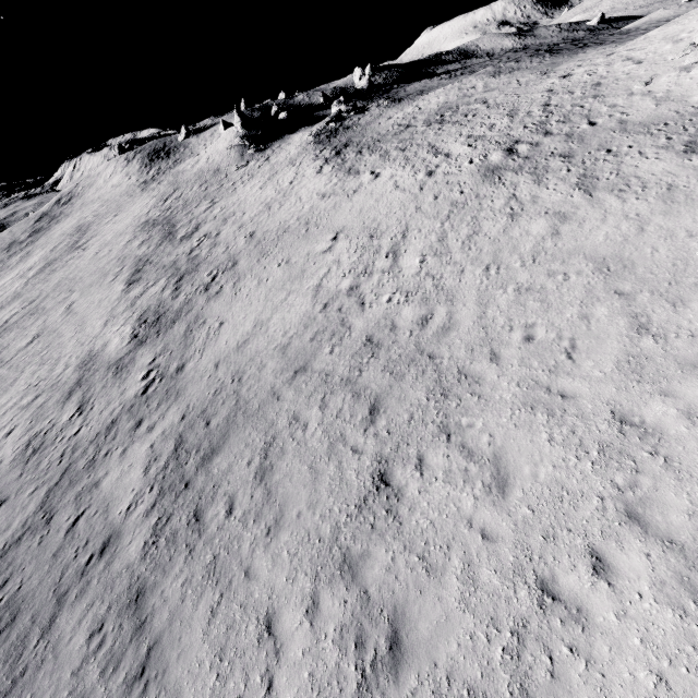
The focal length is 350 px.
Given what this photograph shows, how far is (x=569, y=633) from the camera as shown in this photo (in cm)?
600

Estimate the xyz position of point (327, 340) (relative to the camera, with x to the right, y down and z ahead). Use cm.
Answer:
(-90, -34, 1472)

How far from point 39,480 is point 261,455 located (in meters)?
9.87

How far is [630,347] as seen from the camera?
30.3 ft

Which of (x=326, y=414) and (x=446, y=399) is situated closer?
(x=446, y=399)

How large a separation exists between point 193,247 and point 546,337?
26.8 m

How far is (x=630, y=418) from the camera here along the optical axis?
8031 mm

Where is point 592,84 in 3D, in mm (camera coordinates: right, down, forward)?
(15060, -16340, 21562)

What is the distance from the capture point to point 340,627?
7.28 metres

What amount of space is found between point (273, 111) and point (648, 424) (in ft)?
260

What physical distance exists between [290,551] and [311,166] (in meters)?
33.6

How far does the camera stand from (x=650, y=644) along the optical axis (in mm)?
5500

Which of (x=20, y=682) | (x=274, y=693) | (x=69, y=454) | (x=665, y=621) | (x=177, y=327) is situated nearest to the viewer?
(x=665, y=621)

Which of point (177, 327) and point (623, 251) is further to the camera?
point (177, 327)

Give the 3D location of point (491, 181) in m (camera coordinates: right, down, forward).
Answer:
(7.51, -8.83, 18.41)

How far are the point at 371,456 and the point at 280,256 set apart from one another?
15287 mm

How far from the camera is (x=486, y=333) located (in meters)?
11.7

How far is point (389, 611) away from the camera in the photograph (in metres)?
7.20

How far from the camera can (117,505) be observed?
1177 cm

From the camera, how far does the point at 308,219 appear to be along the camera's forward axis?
24188 millimetres

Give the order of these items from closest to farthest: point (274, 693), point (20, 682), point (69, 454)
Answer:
point (274, 693) → point (20, 682) → point (69, 454)

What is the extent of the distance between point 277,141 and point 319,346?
4227cm

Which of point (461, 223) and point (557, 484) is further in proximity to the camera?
point (461, 223)
